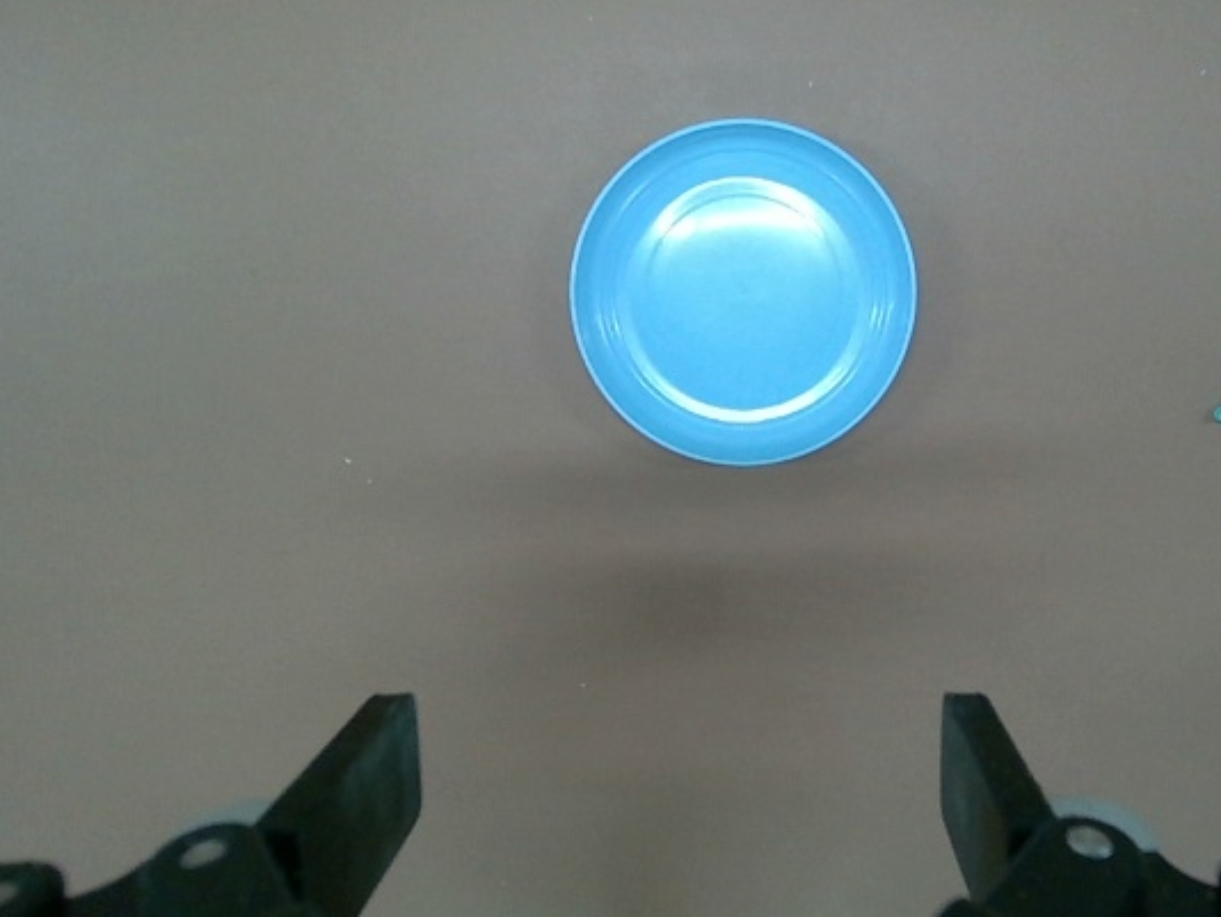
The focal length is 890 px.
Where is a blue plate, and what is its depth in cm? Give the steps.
Position in the image: (744, 259)
Opposite edges: (579, 237), (907, 347)
Size in pixels = sqrt((907 - 579)^2 + (347 - 237)^2) = 346 px
Real size: about 19.8 cm
Depth = focal length * real size / size in pixels = 890 * 19.8 / 346 = 50.9 cm
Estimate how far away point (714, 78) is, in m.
0.515
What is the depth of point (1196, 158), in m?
0.523
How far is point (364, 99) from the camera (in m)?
0.515
